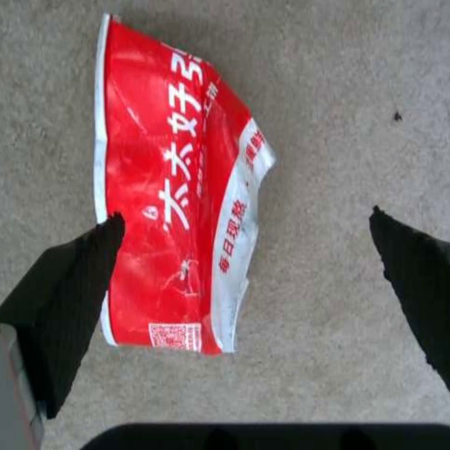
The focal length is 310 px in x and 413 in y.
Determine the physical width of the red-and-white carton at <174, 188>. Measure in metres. Close to 0.097 m.
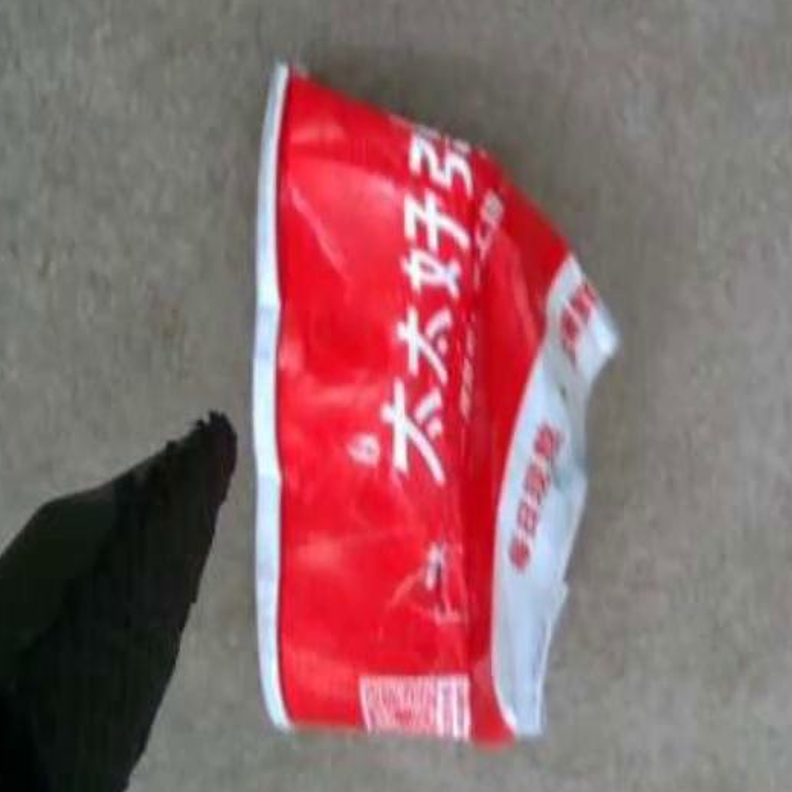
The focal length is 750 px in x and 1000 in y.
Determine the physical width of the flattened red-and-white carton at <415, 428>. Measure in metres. Close to 0.097 m.
